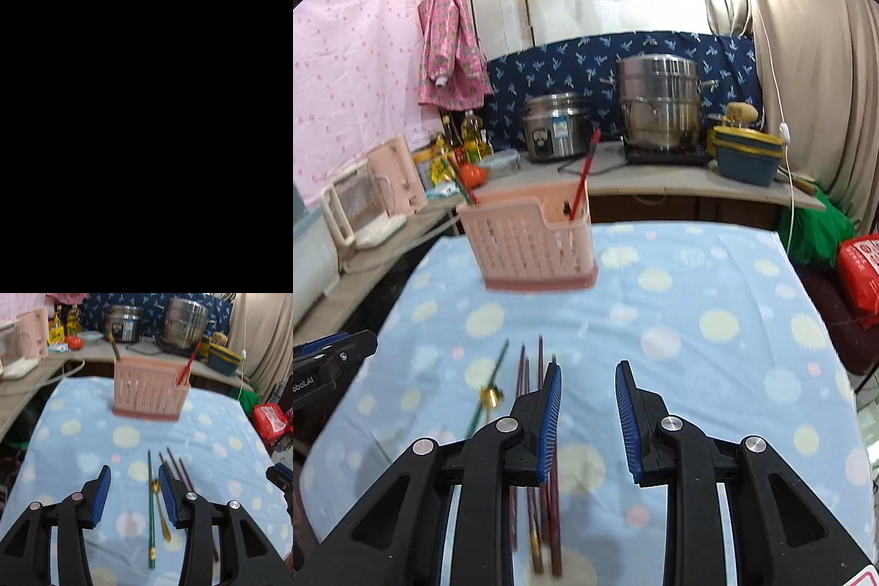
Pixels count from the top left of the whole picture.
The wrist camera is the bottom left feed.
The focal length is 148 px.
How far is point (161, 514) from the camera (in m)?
0.224
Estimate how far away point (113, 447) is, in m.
0.317
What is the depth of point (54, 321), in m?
0.610
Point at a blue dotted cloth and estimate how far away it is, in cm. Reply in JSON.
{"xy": [86, 446], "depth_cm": 31.0}
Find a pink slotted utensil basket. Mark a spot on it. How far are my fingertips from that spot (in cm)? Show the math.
Where the fingertips would meet: pixel (133, 468), depth ≈ 13.1 cm
Pink slotted utensil basket: pixel (148, 390), depth ≈ 33.4 cm
Ahead = object depth - fingertip depth = 33.4 - 13.1 = 20.3 cm
Right of the fingertips ≈ 3.2 cm
Down from the fingertips ≈ -12.4 cm
Distance = √(ahead² + right² + down²) = √(20.3² + 3.2² + (-12.4)²) = 24.0 cm
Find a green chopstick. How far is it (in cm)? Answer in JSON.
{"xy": [151, 504], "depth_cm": 23.6}
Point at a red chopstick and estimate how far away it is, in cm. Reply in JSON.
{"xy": [189, 364], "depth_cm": 33.4}
